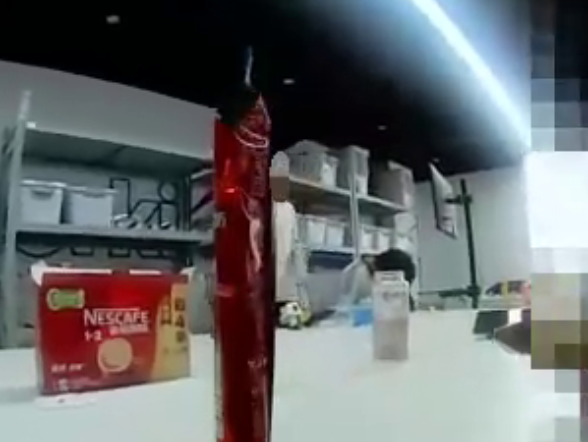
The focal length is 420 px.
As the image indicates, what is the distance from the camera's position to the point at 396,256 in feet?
8.52

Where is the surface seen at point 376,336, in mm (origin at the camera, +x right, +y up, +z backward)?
(160, -218, -759)

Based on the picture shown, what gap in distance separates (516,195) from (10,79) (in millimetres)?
5767

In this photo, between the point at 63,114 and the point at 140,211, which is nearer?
the point at 63,114

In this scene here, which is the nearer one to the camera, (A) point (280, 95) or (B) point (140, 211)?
(B) point (140, 211)

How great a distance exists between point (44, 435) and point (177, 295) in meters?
0.33

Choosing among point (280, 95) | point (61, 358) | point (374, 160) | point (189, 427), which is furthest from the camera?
point (374, 160)

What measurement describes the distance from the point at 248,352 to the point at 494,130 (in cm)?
548.0

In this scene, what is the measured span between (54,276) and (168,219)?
2.78 metres

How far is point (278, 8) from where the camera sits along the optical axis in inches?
102.37

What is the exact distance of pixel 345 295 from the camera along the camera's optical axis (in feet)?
8.51

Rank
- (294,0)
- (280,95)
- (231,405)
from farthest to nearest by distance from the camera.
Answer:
(280,95), (294,0), (231,405)

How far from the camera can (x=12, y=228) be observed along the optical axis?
171.5cm

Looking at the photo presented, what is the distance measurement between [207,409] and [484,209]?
5559mm

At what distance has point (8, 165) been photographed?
7.302ft

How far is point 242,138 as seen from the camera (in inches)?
3.61

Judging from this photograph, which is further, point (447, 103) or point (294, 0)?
point (447, 103)

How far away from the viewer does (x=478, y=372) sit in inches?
22.42

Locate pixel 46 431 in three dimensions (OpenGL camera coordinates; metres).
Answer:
(-0.248, -0.207, -0.321)

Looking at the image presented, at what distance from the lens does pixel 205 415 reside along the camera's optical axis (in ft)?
1.38

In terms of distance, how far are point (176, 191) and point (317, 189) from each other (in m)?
1.26

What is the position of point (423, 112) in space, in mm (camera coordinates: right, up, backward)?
(1439, 1213, -4327)

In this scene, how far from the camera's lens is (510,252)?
4947 millimetres
